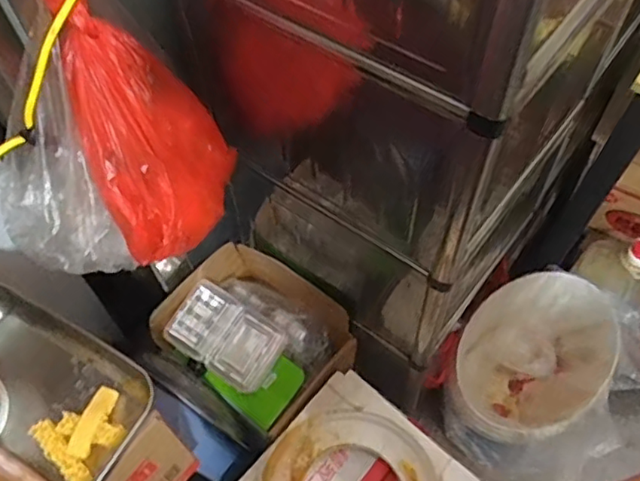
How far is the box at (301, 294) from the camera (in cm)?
104.0
